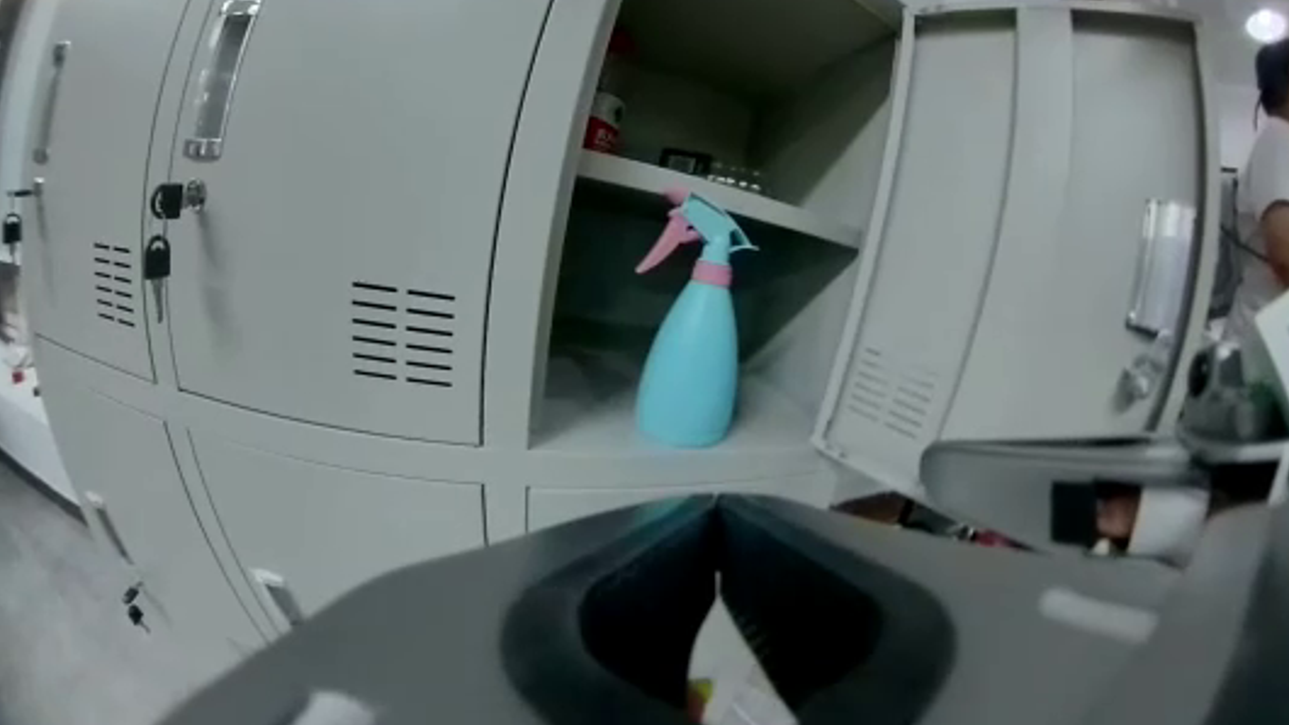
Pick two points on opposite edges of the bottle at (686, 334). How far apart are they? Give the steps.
True size ~ 19.4 cm
Edges: (673, 445), (704, 199)
Size in the image = sqrt((704 - 673)**2 + (445 - 199)**2) = 248 px
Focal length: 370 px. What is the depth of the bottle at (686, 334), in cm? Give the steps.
Distance from the camera = focal length * true size / size in the image = 370 * 19.4 / 248 = 28.9 cm
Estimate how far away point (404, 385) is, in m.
0.191
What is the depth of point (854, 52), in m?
0.366
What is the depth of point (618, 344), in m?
0.517
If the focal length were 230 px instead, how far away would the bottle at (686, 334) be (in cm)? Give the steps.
Distance from the camera = focal length * true size / size in the image = 230 * 19.4 / 248 = 18.0 cm
